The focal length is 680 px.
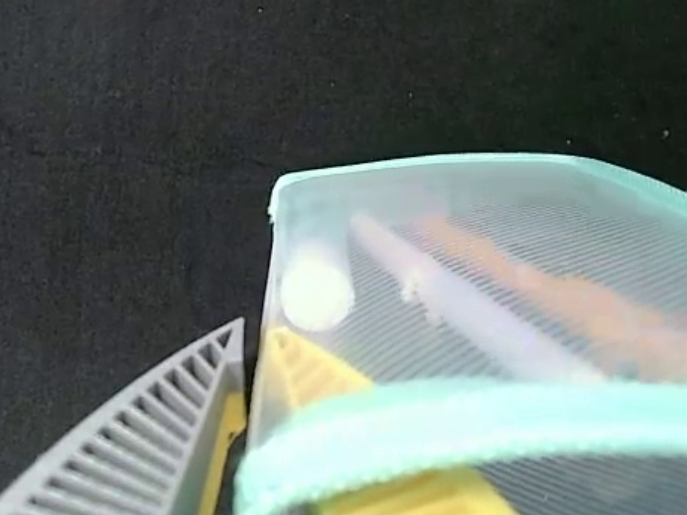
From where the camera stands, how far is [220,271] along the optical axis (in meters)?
0.249

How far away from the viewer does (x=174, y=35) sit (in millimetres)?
238

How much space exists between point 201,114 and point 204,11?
0.120ft

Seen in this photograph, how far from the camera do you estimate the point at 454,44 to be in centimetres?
24.7

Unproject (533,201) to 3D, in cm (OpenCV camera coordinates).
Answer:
(6.5, -1.9, 23.9)

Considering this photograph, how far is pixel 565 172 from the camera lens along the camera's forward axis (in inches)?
9.71

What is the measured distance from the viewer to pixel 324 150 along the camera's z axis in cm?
24.6

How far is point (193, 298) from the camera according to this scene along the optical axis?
249 millimetres

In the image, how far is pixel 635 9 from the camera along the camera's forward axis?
0.250 metres

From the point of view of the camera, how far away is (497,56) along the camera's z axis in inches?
9.78

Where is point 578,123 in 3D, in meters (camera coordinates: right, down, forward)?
(0.084, -0.048, 0.253)

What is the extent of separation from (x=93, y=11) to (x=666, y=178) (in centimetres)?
21.5

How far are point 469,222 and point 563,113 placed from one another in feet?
0.184

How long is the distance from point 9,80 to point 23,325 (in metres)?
0.090

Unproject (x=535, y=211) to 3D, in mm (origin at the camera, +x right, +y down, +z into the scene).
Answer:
(64, -16, 237)

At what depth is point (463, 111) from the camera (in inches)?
9.81

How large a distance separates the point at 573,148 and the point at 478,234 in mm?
52

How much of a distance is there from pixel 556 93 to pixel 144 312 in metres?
0.169
